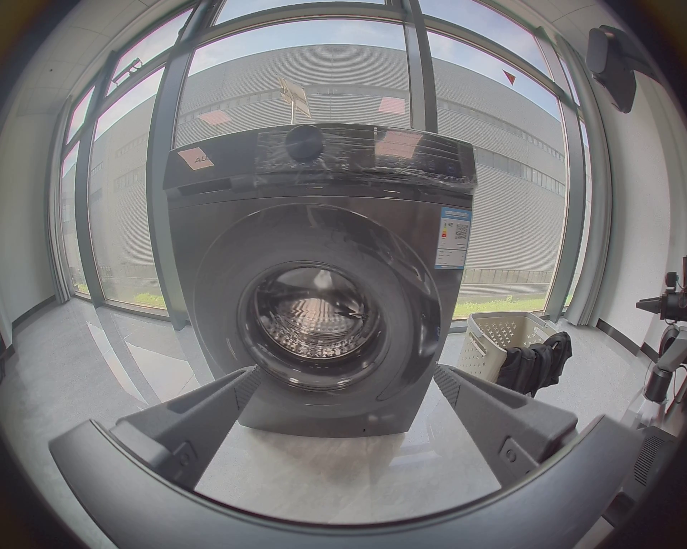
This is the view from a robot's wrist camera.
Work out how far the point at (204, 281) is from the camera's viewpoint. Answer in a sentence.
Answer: The distance between the camera and the point at (204, 281) comes out to 315 mm.
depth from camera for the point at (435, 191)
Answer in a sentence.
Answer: Seen from the camera, the point at (435, 191) lies at a depth of 268 mm.
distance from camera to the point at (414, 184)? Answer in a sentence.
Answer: In this image, the depth of the point at (414, 184) is roughly 263 mm.
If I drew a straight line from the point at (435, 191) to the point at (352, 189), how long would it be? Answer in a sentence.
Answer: The real-world distance between the point at (435, 191) and the point at (352, 189) is approximately 135 mm.
